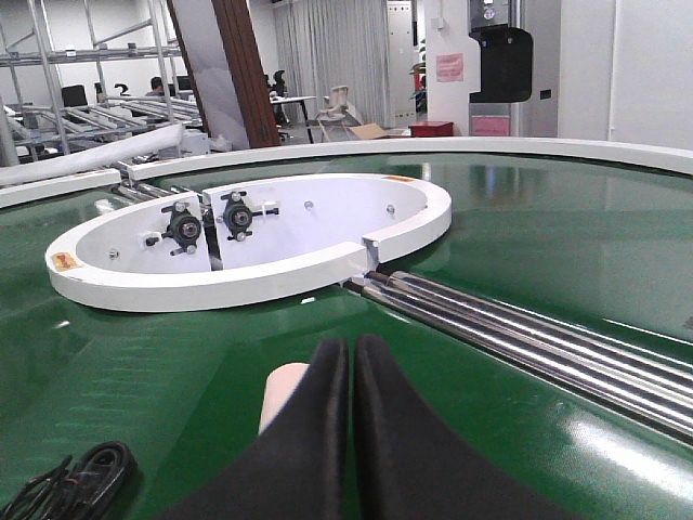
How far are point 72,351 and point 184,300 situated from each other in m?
0.122

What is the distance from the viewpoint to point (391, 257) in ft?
2.307

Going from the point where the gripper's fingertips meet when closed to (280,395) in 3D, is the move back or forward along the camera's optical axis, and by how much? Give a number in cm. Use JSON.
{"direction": "forward", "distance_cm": 22.8}

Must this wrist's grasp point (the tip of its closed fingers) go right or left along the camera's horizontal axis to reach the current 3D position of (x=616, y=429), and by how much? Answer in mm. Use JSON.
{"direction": "right", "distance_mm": 186}

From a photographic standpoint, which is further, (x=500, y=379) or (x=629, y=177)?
(x=629, y=177)

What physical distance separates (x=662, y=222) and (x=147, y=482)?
0.755 m

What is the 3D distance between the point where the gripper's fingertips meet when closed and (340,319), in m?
0.459

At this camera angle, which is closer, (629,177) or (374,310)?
(374,310)

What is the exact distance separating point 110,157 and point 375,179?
1194 millimetres

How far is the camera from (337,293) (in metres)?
0.642

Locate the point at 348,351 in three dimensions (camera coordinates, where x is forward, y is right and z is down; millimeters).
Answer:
(109, 0, 22)

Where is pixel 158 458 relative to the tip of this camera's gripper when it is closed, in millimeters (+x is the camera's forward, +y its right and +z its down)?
(269, -137, 126)

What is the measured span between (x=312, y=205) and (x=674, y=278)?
2.358 feet

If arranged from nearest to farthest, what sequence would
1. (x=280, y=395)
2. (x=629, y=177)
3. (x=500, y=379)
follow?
1. (x=280, y=395)
2. (x=500, y=379)
3. (x=629, y=177)

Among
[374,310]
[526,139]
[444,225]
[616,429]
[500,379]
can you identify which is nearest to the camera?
[616,429]

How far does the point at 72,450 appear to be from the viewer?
40.7 centimetres

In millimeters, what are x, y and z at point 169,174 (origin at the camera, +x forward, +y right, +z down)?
(1594, -529, -201)

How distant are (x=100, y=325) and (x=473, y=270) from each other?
450 mm

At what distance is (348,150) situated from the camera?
170.8 centimetres

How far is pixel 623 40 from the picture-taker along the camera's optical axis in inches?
125.18

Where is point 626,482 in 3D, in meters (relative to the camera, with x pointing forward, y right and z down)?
(0.329, 0.169, 0.146)

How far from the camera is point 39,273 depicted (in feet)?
2.641

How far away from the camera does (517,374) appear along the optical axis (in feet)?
1.477

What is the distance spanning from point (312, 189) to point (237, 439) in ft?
2.611

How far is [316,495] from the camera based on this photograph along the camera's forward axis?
0.062 m

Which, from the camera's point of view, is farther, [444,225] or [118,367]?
[444,225]

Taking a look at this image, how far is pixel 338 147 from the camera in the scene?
1.727m
